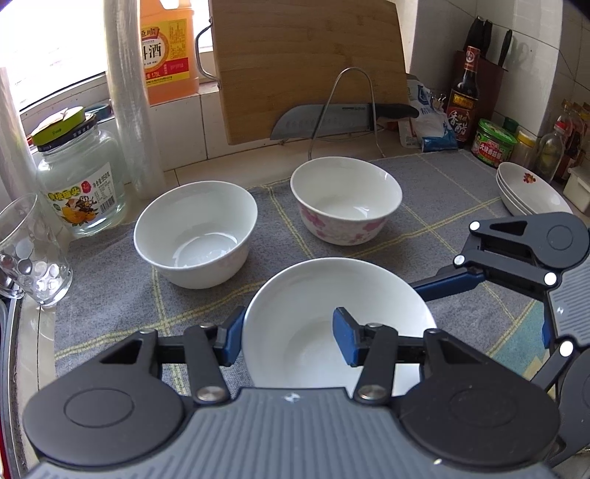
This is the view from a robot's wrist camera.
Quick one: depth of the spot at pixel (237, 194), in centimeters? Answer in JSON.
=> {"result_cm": 24.8}
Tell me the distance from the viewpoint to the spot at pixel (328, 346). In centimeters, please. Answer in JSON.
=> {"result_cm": 17.9}
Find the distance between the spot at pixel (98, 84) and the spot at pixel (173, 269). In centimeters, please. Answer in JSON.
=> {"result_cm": 40.8}
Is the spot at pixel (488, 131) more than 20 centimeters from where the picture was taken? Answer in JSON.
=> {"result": true}
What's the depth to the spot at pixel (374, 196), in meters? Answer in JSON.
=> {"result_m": 0.292}
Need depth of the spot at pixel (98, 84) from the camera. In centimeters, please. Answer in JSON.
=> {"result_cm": 32.0}
